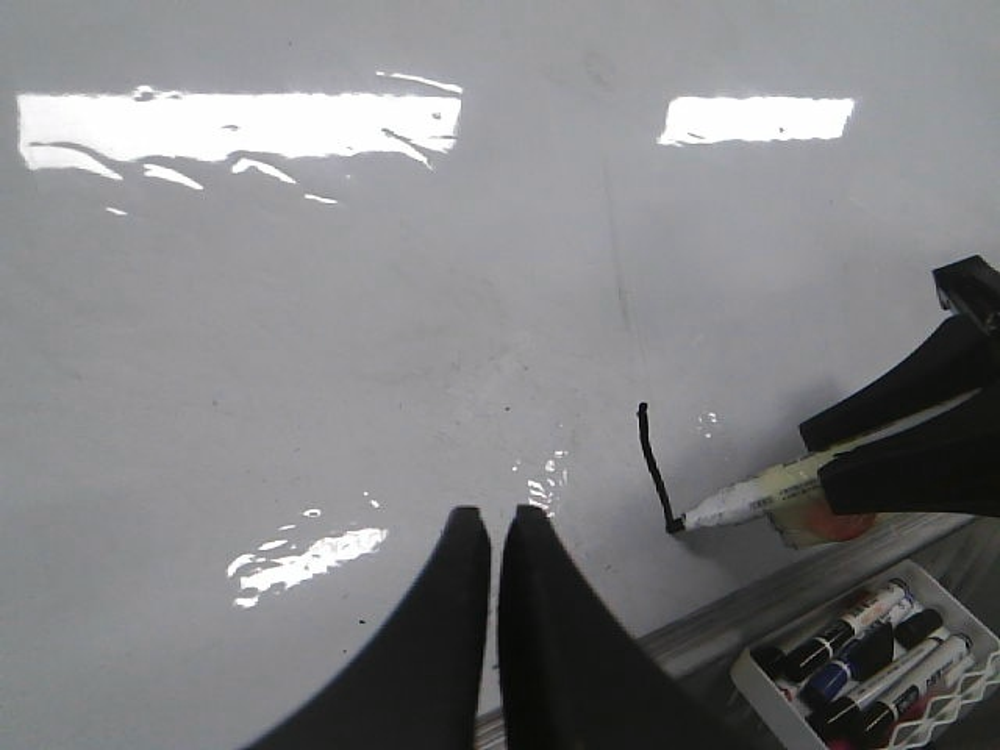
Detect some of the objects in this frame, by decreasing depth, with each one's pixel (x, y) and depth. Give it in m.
1. black marker: [919, 625]; 0.558 m
2. blue marker: [863, 657]; 0.516 m
3. black marker: [813, 653]; 0.493 m
4. black marker: [769, 657]; 0.491 m
5. black marker: [844, 713]; 0.476 m
6. white plastic basket: [786, 719]; 0.466 m
7. black marker: [872, 728]; 0.462 m

